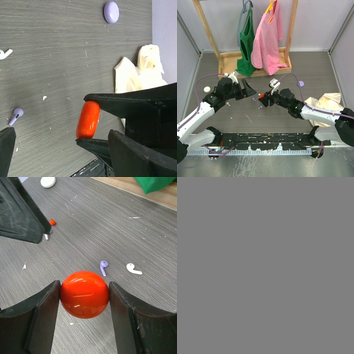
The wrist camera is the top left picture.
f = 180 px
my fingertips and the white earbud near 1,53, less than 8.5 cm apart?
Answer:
No
